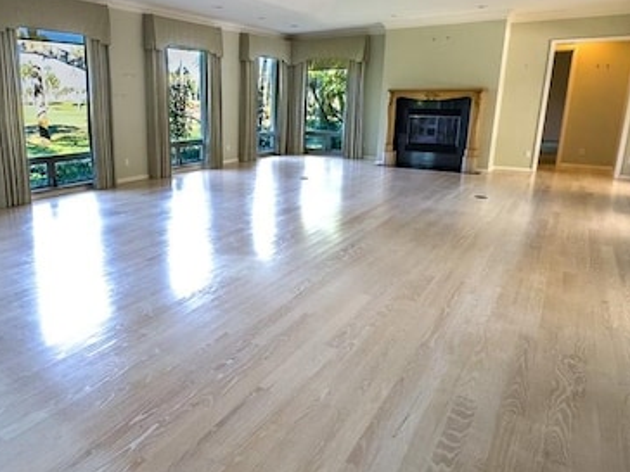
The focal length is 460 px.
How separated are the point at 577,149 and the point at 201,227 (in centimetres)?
825

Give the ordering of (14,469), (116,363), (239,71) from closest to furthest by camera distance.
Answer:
(14,469) < (116,363) < (239,71)

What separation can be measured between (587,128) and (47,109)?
377 inches

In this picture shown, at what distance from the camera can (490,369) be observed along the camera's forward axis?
2488 mm

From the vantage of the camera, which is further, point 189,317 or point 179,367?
point 189,317

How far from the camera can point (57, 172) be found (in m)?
5.87

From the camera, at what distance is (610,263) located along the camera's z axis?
4209mm

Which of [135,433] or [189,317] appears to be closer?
[135,433]

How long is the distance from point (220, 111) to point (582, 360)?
6990 mm

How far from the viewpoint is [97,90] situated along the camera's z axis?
586cm

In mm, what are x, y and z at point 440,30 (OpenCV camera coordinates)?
(2157, -3720, 8651)

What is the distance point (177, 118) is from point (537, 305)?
644 cm

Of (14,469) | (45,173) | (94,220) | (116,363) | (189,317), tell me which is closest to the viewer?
(14,469)

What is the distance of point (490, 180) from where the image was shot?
317 inches

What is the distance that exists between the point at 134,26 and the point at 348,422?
648 centimetres

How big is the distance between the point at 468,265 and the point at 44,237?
370 cm

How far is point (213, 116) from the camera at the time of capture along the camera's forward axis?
8.09 meters

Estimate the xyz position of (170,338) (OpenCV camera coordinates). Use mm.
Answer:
(-801, 556, 2463)

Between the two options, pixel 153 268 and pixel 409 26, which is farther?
pixel 409 26

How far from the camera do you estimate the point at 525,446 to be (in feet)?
6.47

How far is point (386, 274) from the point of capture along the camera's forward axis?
364 centimetres

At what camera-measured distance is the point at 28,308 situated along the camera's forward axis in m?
2.62

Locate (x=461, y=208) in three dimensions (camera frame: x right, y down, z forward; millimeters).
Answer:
(1665, -356, 5974)
